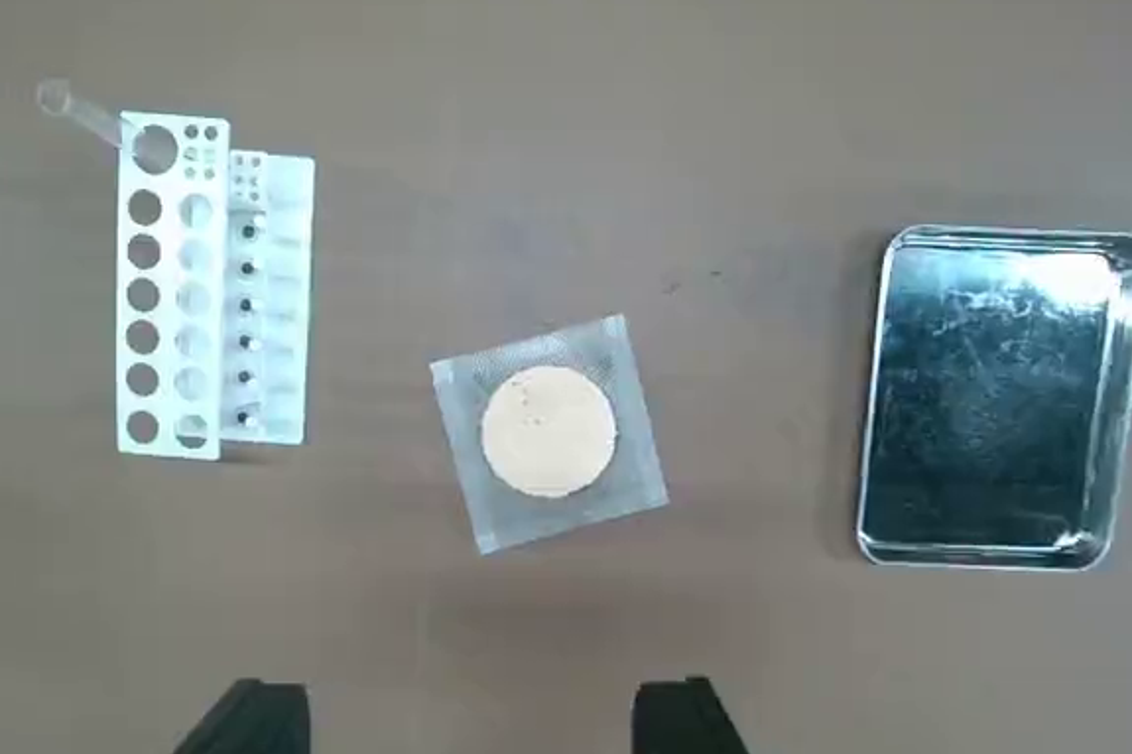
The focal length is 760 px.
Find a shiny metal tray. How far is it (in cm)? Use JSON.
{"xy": [1012, 331], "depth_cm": 59.0}
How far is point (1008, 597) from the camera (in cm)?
62.3
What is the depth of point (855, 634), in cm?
62.8
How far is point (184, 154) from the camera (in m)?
0.486
